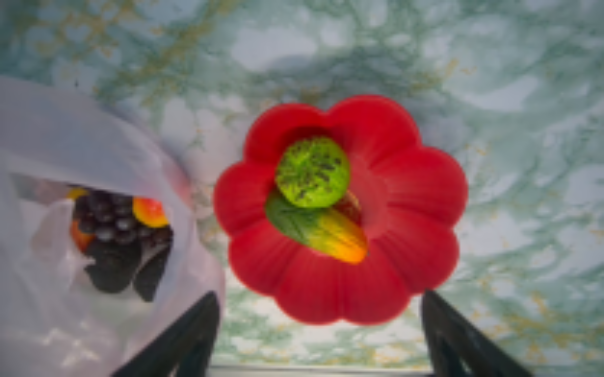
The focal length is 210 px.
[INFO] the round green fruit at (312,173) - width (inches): 2.6
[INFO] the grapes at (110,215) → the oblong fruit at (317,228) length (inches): 9.0
